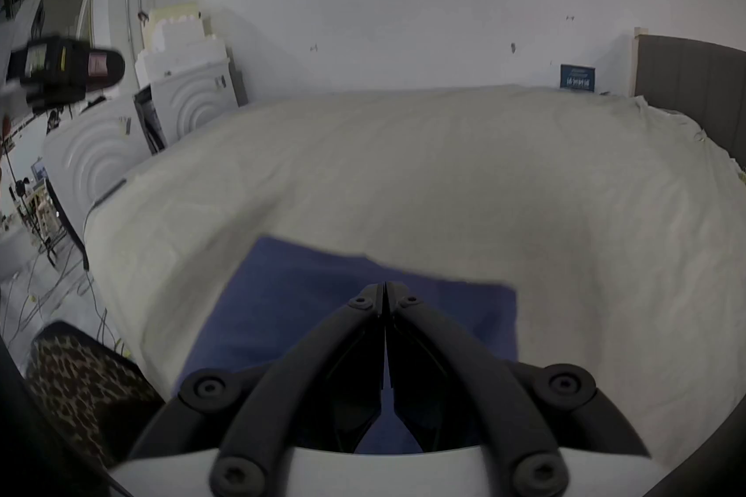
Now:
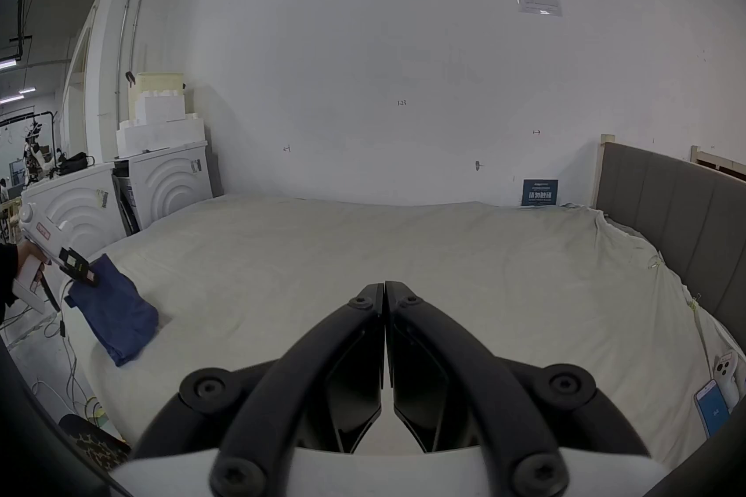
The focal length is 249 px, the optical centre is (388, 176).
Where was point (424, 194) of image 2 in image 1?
[460, 77]
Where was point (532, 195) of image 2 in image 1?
[570, 81]
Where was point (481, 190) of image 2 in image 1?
[518, 72]
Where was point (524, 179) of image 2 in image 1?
[561, 64]
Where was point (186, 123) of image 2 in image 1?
[206, 44]
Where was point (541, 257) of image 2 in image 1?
[590, 116]
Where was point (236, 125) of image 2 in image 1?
[258, 37]
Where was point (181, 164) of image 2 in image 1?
[205, 82]
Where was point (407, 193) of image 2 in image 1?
[442, 77]
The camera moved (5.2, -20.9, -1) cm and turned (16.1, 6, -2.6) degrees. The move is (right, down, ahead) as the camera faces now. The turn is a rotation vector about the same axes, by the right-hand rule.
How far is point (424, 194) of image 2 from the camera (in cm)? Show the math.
In image 1: (460, 77)
Lens distortion: too large to triangulate
Estimated depth ~ 116.7 cm
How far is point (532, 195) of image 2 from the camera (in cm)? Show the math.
In image 1: (570, 81)
Lens distortion: too large to triangulate
Estimated depth ~ 104.4 cm
